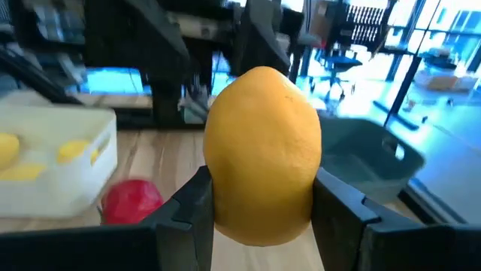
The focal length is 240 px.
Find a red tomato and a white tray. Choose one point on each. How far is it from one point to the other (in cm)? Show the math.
Red tomato: at (132, 199), depth ≈ 24.5 cm
White tray: at (54, 196), depth ≈ 26.4 cm
Difference in the image plane ≈ 9.6 cm
Depth difference = 26.4 - 24.5 = 1.9 cm
Straight-line distance = sqrt(difference in the image plane^2 + depth difference^2) = sqrt(9.6^2 + 1.9^2) = 9.8 cm
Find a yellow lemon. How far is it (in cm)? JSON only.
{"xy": [72, 149], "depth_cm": 31.6}
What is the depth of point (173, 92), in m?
0.455
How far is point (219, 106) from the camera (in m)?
0.093
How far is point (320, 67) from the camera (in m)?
3.367
